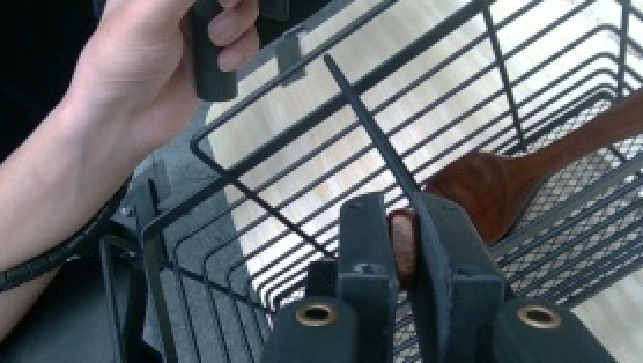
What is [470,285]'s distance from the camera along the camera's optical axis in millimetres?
73

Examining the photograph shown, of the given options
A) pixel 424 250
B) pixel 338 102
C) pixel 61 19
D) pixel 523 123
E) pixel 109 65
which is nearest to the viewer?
pixel 424 250

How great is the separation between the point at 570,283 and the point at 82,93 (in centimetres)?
25.4

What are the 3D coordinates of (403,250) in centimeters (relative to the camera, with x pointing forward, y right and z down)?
(10.4, 1.7, 1.4)

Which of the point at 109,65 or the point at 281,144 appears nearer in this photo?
the point at 281,144

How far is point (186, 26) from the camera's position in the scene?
28.7 cm

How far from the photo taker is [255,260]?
32.4cm

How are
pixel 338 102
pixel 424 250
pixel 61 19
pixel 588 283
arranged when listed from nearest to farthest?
pixel 424 250 → pixel 338 102 → pixel 588 283 → pixel 61 19

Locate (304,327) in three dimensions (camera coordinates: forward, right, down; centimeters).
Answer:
(6.8, -0.2, 2.0)

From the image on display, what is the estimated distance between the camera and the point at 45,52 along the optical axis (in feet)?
3.53

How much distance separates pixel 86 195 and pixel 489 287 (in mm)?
275

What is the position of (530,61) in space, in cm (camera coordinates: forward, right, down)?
(29.6, 12.5, -7.2)

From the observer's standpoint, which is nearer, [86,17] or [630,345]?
[630,345]

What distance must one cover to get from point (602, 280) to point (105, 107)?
0.827 ft

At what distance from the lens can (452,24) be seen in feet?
0.56

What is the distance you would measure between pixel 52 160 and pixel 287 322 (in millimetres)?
256

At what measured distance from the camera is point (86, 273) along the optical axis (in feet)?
1.09

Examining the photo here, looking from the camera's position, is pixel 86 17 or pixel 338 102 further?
pixel 86 17

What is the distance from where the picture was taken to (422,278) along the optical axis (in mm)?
94

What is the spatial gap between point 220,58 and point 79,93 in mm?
76

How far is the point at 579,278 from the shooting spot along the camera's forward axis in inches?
8.22

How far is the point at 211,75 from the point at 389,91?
4.57 inches

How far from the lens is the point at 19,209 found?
29.2 cm
